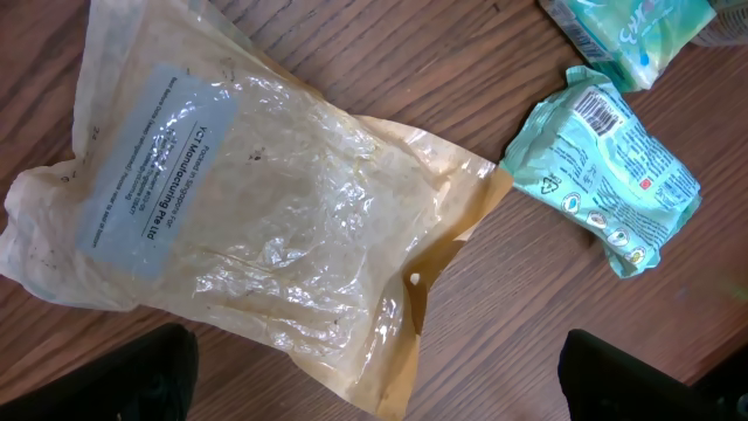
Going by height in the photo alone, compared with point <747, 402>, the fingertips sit higher.
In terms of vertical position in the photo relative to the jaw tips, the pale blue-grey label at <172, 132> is further up.
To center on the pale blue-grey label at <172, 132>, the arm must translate left.
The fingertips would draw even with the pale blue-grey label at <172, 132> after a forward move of 6.9 cm.
